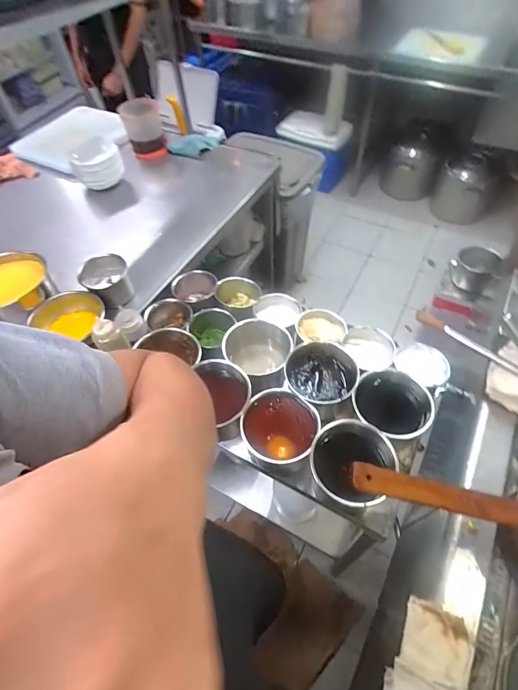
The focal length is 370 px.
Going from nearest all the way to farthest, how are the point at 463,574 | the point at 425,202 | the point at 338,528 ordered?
the point at 463,574 < the point at 338,528 < the point at 425,202

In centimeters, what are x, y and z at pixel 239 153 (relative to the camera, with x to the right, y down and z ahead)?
(-8.0, -77.2, 148.1)

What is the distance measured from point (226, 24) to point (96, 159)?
4.909ft

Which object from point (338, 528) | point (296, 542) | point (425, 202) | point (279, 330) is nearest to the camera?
point (279, 330)

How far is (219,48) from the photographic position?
89.80 inches

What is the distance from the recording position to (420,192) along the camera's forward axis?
2463 millimetres

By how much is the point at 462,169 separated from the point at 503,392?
78.98 inches

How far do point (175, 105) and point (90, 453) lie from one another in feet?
6.36

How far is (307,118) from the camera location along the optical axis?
2.48 metres

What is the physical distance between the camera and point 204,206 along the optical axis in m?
1.37

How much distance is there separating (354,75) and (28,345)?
2593 mm

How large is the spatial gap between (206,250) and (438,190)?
196.6 cm

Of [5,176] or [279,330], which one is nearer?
[279,330]

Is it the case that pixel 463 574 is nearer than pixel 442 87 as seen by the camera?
Yes

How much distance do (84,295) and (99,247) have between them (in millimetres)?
670

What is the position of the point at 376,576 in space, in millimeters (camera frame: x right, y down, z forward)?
(423, 834, 1325)

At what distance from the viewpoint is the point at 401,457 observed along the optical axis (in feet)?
2.56

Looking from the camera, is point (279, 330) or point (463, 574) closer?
point (463, 574)

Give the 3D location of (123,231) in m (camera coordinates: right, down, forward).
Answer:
(-0.530, -0.444, 1.440)

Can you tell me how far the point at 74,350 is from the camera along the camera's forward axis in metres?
0.28

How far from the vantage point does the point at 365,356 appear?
844 millimetres

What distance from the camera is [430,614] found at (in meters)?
0.60

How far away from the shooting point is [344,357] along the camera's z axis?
0.83 meters
